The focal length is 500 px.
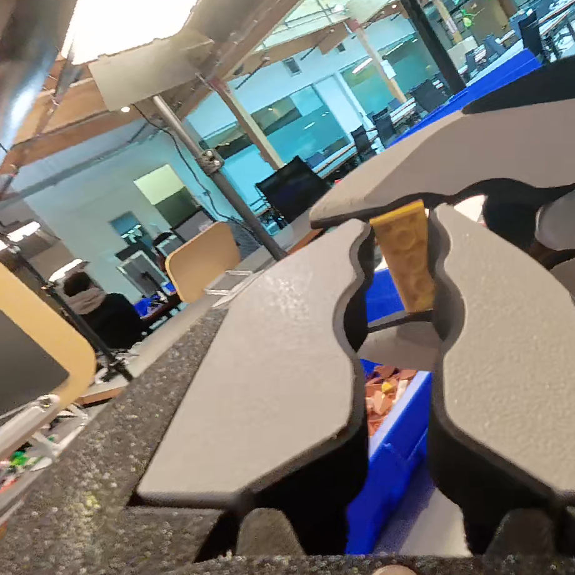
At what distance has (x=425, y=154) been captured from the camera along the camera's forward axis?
14.0 cm

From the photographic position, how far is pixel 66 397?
2.047 ft

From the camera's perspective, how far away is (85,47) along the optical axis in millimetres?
800

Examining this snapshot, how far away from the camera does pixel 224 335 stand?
9.3cm

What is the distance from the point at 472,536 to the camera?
264mm

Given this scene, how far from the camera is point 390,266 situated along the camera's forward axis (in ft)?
0.47

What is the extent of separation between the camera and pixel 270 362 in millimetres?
86

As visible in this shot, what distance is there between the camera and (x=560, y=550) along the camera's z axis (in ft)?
0.19
